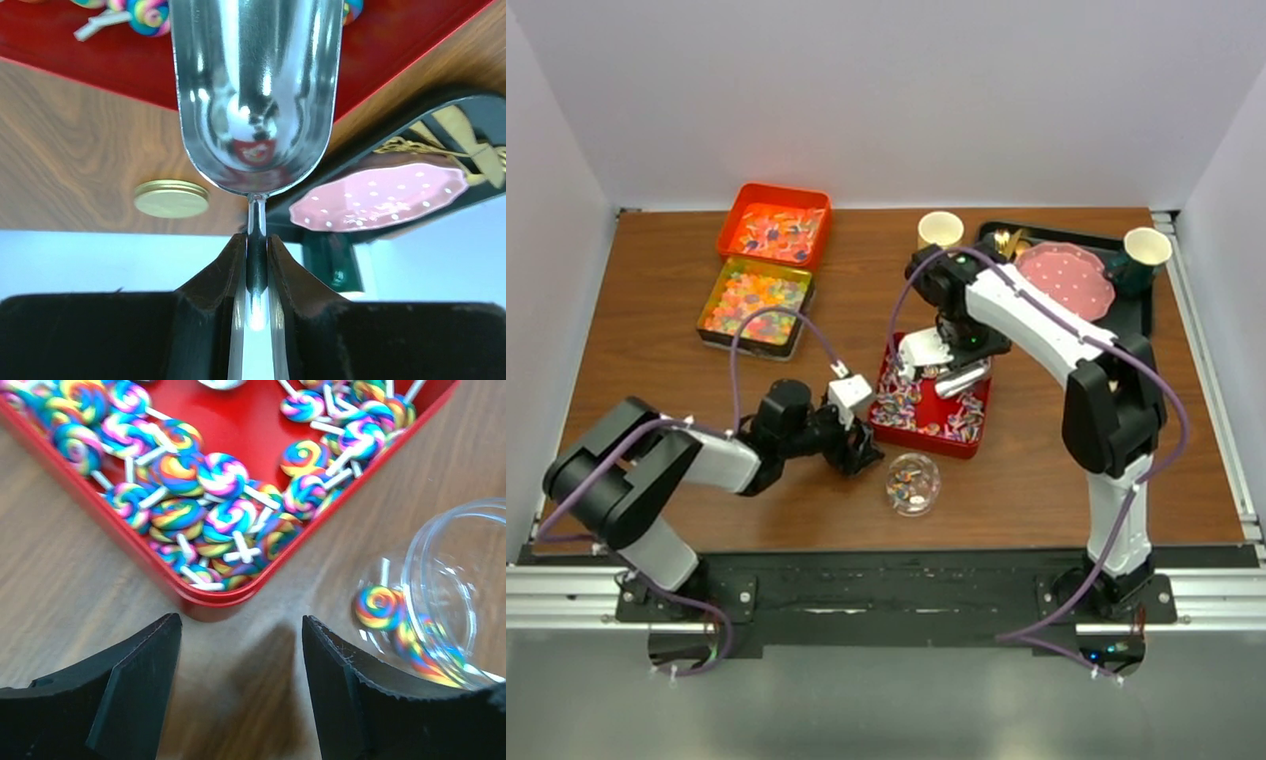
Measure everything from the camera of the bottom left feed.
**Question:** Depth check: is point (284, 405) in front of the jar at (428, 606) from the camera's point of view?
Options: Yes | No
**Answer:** No

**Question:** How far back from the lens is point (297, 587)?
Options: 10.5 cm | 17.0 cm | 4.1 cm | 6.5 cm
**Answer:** 17.0 cm

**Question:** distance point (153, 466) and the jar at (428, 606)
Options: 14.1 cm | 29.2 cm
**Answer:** 14.1 cm

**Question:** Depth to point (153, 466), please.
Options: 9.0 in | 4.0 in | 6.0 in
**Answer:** 6.0 in

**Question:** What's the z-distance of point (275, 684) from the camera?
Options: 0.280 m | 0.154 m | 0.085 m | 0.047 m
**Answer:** 0.154 m

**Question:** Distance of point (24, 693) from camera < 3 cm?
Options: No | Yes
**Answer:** No

